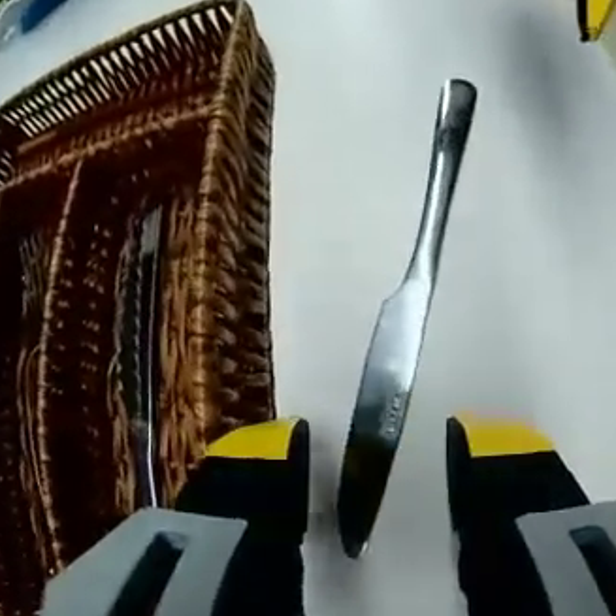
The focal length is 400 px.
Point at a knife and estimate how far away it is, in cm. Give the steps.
Location: (387, 383)
Edges: (381, 312), (425, 322)
Size in the image = √((425 - 381)² + (322 - 312)²) = 45 px
True size ≈ 1.8 cm
Depth = focal length × true size / size in the image = 400 × 1.8 / 45 = 16.0 cm
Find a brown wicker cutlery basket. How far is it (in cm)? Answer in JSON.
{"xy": [97, 340], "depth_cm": 15.1}
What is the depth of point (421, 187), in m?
0.176
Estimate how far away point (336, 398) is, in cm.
14.6
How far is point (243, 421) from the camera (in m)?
0.120
